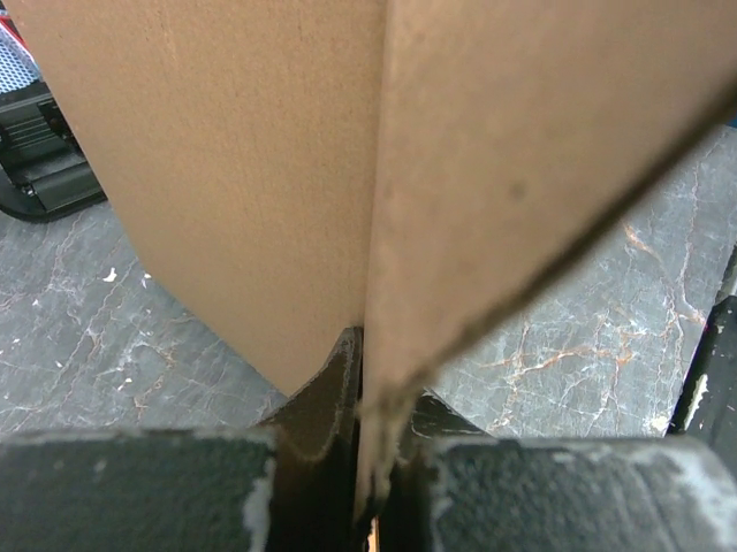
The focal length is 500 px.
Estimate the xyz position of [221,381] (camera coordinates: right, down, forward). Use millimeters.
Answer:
(-88, 64, 300)

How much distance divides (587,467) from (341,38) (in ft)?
0.239

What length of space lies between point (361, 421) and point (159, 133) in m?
0.114

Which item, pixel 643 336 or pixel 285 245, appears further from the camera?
pixel 643 336

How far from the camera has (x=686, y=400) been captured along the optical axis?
1.061 ft

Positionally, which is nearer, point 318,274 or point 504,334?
point 318,274

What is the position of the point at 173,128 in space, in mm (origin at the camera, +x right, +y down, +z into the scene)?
(-56, -42, 142)

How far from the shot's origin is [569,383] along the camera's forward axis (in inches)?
12.60

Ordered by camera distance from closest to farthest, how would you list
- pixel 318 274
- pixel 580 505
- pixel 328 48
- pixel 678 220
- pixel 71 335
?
pixel 580 505, pixel 328 48, pixel 318 274, pixel 71 335, pixel 678 220

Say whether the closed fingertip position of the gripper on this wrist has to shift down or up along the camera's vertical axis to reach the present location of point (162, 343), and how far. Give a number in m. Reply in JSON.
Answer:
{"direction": "down", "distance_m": 0.023}

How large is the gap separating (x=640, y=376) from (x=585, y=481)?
1.132 feet

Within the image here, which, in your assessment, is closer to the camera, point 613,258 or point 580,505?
point 580,505

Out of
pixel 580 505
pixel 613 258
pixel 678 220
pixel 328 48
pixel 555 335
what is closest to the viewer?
pixel 580 505

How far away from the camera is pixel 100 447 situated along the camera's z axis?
1.28 inches

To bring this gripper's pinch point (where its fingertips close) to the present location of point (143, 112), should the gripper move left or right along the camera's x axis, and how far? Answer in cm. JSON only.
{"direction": "left", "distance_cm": 6.7}

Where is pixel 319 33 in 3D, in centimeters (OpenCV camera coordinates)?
(-0.8, -4.0, 8.3)

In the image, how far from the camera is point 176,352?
30.7 cm

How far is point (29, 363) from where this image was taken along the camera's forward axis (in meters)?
0.295

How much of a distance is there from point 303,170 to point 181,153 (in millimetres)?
57

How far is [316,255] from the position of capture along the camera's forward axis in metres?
0.133

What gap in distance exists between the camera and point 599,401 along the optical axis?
1.036 ft

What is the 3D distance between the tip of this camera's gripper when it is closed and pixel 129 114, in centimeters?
10.3

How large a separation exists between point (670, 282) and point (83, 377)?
1.330 feet

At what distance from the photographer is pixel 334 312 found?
0.493ft

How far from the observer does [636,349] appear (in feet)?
1.106

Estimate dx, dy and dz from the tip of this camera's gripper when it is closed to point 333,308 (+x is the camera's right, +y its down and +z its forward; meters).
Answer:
(-0.010, -0.009, 0.000)
